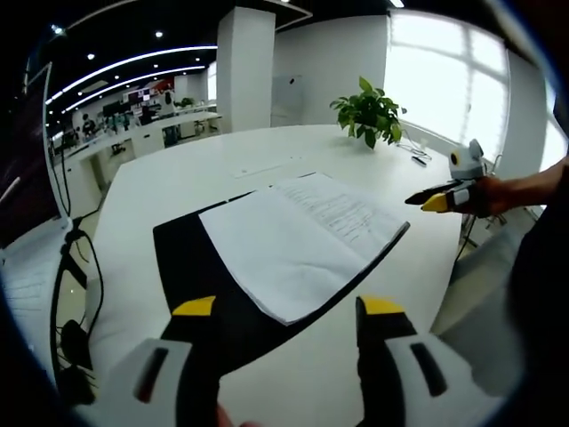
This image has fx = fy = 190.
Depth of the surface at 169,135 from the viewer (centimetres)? 351.4 cm
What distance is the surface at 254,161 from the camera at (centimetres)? 63.3 cm
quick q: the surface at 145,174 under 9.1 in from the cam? nope
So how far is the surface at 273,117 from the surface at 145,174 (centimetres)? 349.5 cm
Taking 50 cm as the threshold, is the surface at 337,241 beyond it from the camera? nope
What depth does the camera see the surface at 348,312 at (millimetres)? 221 mm
